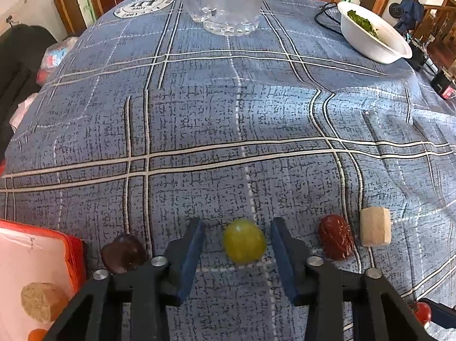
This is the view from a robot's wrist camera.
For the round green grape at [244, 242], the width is 25 mm.
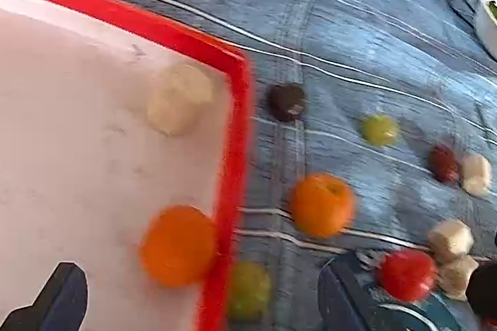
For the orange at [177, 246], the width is 32 mm.
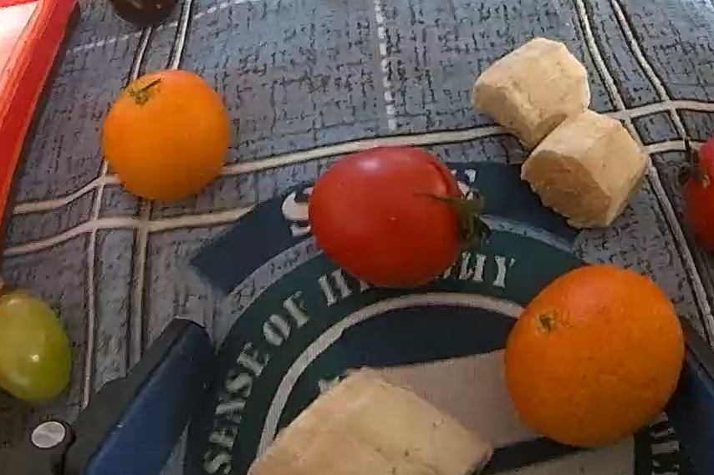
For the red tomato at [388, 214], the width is 33 mm.
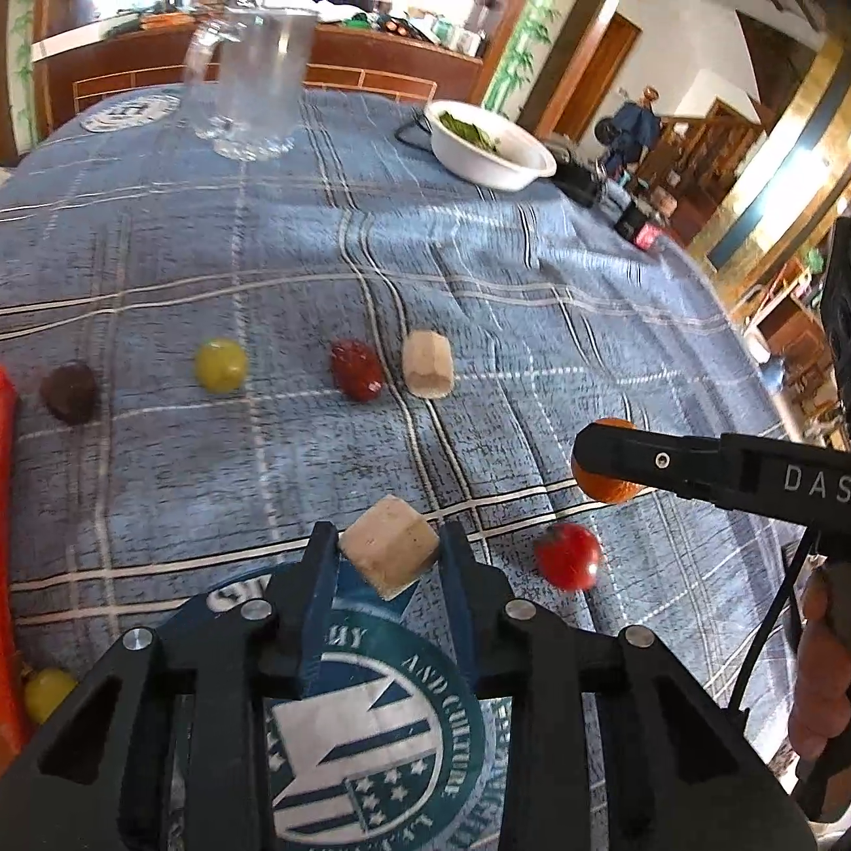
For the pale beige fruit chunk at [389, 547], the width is 24 mm.
